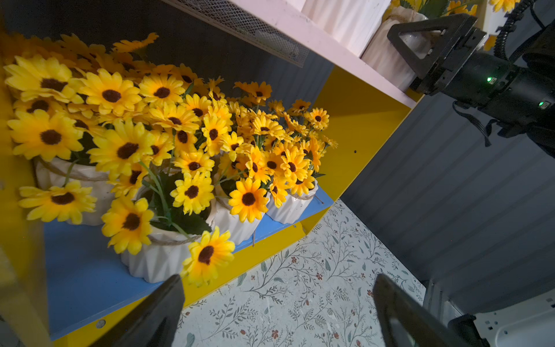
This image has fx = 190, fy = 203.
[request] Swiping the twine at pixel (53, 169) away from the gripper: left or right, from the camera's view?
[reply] Left
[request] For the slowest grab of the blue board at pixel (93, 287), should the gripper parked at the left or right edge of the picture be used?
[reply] Right
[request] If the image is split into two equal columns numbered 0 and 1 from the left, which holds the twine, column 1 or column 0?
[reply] Column 0
